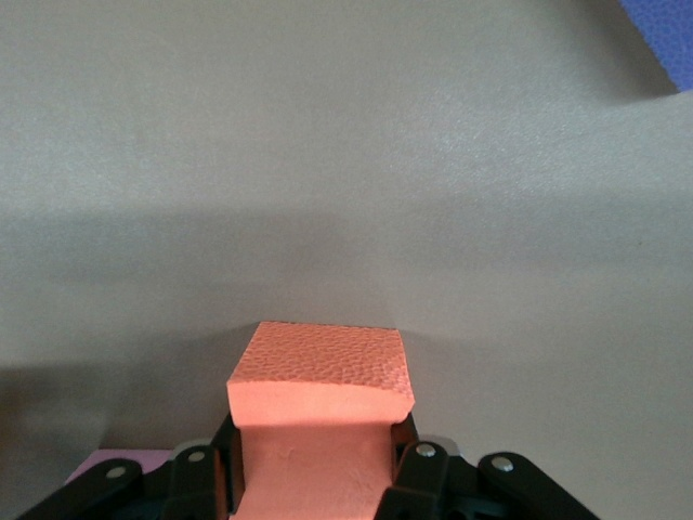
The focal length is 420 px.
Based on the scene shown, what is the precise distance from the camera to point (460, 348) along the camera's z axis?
0.189 metres

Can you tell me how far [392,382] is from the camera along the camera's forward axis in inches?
5.25

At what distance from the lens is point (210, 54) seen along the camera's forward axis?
168 mm

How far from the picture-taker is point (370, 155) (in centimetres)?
17.5

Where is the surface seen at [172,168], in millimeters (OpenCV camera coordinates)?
(-74, -39, 175)

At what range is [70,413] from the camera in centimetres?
19.1

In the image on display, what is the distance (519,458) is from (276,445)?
0.071 meters

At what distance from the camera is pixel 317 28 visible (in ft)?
0.550

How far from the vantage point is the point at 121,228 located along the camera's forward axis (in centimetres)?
17.8

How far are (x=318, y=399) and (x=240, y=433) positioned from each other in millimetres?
28

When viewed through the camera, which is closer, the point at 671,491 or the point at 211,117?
the point at 211,117

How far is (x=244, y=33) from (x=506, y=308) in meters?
0.160

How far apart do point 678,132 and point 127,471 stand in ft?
0.767

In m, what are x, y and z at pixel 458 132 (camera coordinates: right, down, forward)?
(0.046, -0.054, 0.175)

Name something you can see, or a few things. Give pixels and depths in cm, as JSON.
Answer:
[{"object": "orange block", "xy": [318, 417], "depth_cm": 12.9}]

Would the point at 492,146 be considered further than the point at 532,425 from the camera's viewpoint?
No

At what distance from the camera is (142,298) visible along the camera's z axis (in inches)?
7.20
